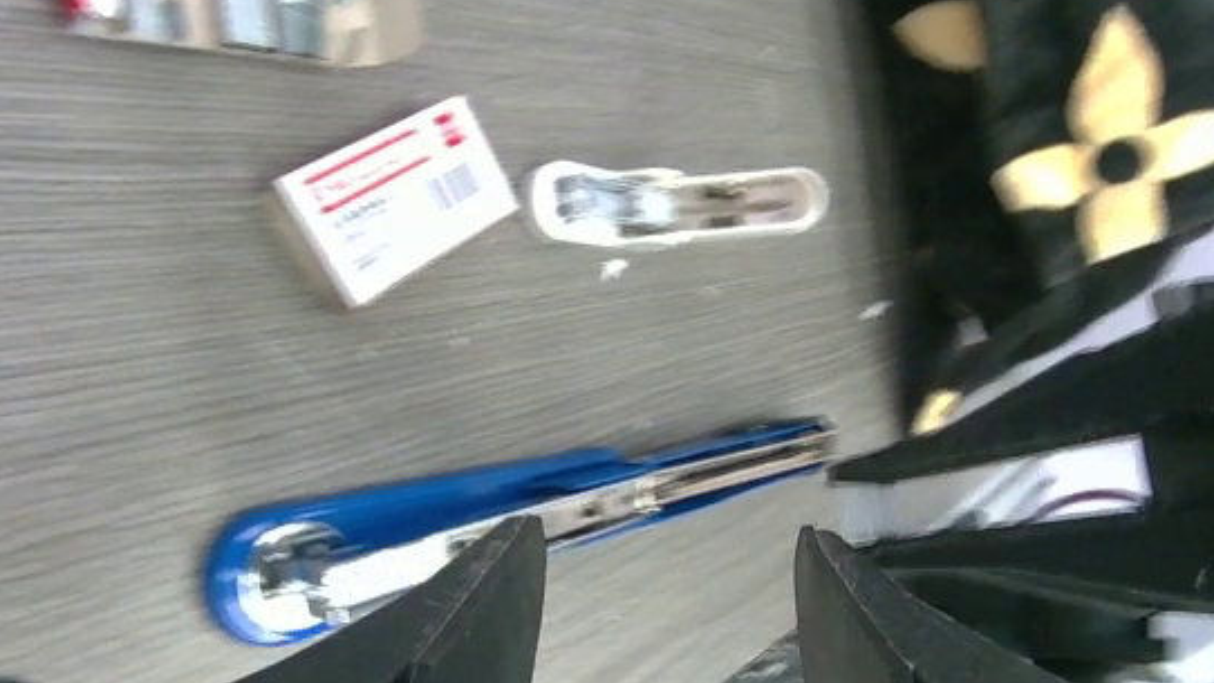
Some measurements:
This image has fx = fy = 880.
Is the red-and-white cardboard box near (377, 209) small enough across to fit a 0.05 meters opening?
Yes

